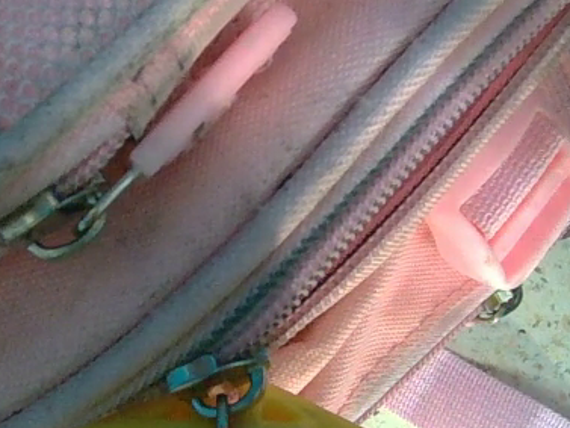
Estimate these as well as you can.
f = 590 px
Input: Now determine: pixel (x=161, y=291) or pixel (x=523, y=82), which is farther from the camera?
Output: pixel (x=523, y=82)
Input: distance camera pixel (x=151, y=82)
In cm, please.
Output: 6.5
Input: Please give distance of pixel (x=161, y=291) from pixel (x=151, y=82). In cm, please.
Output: 2.6
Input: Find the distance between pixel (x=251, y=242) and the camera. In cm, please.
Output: 7.4
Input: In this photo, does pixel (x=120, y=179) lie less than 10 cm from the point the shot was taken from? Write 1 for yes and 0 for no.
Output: 1
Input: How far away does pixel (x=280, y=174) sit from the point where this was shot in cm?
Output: 7.7
